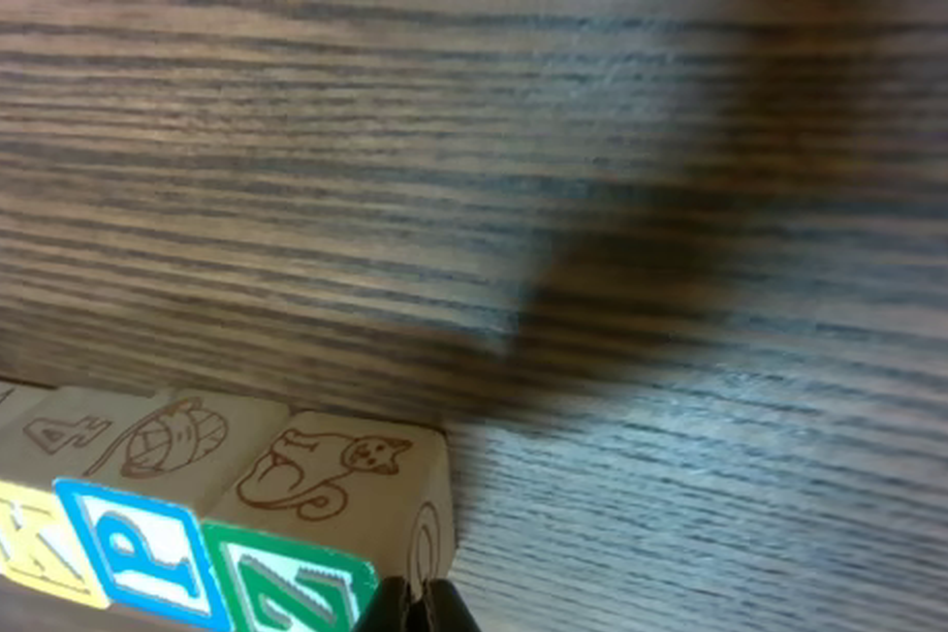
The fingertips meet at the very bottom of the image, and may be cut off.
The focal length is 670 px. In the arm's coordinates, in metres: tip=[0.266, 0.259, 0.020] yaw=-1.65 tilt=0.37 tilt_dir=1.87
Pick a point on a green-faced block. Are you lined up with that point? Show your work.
Green-faced block: pixel (298, 587)
Spot straight below the gripper: (453, 519)
Error right in the picture ~ -0.018 m
Error up in the picture ~ -0.001 m
Picture right, in the arm's axes = (cos(yaw), sin(yaw)) = (cos(-1.65), sin(-1.65)) = (-0.079, -0.997)
Picture up, in the arm's axes = (-sin(yaw), cos(yaw)) = (0.997, -0.079)
Move = error right * picture right + error up * picture up = -0.018 * (-0.079, -0.997) + (-0.001) * (0.997, -0.079) = (0.000, 0.018) m
New position = tip + move = (0.266, 0.259) + (0.000, 0.018) = (0.266, 0.277) m
Length of the move = sqrt(0.000**2 + 0.018**2) = 0.018 m
Lined up (within 0.02 m)? 0.018 < 0.02, so yes
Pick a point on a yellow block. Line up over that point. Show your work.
Yellow block: pixel (27, 529)
Spot straight below the gripper: (453, 519)
Error right in the picture ~ -0.076 m
Error up in the picture ~ -0.011 m
Picture right, in the arm's axes = (cos(yaw), sin(yaw)) = (cos(-1.65), sin(-1.65)) = (-0.079, -0.997)
Picture up, in the arm's axes = (-sin(yaw), cos(yaw)) = (0.997, -0.079)
Move = error right * picture right + error up * picture up = -0.076 * (-0.079, -0.997) + (-0.011) * (0.997, -0.079) = (-0.005, 0.077) m
New position = tip + move = (0.266, 0.259) + (-0.005, 0.077) = (0.261, 0.336) m
Length of the move = sqrt((-0.005)**2 + 0.077**2) = 0.077 m
Lined up already (within 0.02 m)? 0.077 >= 0.02, so no
